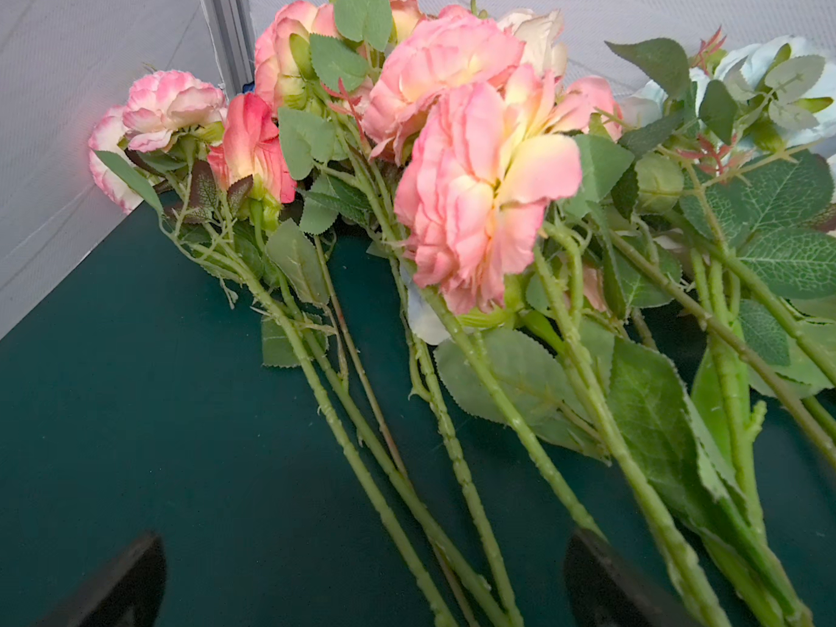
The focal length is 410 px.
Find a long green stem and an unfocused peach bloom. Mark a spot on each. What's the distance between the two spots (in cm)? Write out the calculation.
Long green stem: at (664, 526), depth ≈ 11.2 cm
Unfocused peach bloom: at (172, 102), depth ≈ 25.1 cm
Offset in the image plane ≈ 26.9 cm
Depth offset = 25.1 − 11.2 = 13.9 cm
Distance = √(offset in the image plane² + depth offset²) = √(26.9² + 13.9²) = 30.3 cm
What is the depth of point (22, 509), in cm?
17.0
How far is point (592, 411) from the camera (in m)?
0.128
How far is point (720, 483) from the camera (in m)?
0.115
